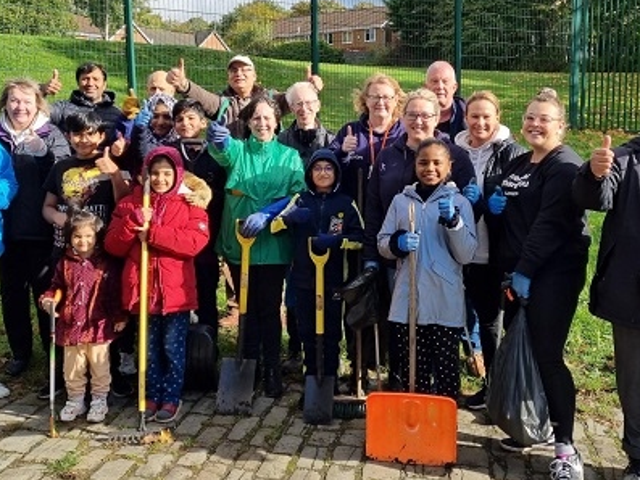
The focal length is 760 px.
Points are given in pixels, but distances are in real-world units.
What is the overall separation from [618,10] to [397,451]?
10411mm

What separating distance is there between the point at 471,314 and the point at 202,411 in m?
1.76

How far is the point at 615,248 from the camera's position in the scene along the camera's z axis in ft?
11.5

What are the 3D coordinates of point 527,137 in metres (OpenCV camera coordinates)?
(1.04, -0.51, 3.77)

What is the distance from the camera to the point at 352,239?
444 centimetres

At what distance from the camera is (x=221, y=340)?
5548mm

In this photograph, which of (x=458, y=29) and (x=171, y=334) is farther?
(x=458, y=29)

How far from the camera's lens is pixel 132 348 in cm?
487

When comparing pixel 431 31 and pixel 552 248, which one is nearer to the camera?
pixel 552 248

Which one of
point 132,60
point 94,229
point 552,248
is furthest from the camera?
point 132,60

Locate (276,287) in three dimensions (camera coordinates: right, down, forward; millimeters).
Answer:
(-266, 289, 4676)

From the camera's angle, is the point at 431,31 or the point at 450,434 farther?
the point at 431,31

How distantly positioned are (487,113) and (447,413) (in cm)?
169

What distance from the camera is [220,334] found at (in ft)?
18.6

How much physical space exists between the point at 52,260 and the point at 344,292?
1.85m

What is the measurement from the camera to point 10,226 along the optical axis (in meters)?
4.80

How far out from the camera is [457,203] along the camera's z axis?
13.1ft

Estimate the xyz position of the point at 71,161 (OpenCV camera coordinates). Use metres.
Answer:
(-1.52, -0.48, 4.65)

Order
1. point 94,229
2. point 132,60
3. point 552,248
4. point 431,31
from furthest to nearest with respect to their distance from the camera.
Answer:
point 431,31
point 132,60
point 94,229
point 552,248

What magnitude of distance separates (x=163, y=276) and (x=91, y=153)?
939 millimetres

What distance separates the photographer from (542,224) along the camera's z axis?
3.67m

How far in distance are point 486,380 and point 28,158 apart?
124 inches

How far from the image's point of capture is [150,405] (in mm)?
4460
